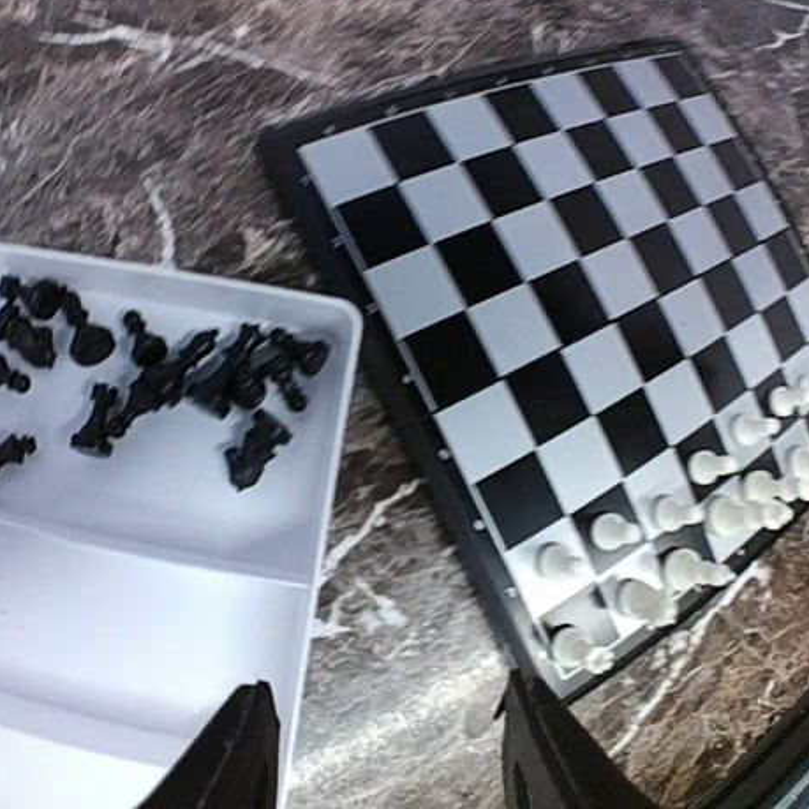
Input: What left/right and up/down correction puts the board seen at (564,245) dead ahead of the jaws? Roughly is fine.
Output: right: 3 in and up: 2 in
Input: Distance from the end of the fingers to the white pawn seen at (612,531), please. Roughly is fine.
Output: approx. 7 in
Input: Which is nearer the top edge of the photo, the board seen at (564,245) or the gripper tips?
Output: the board seen at (564,245)
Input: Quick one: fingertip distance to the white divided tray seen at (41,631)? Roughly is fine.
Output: approx. 7 in
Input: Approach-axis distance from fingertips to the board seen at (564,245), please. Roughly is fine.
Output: approx. 8 in
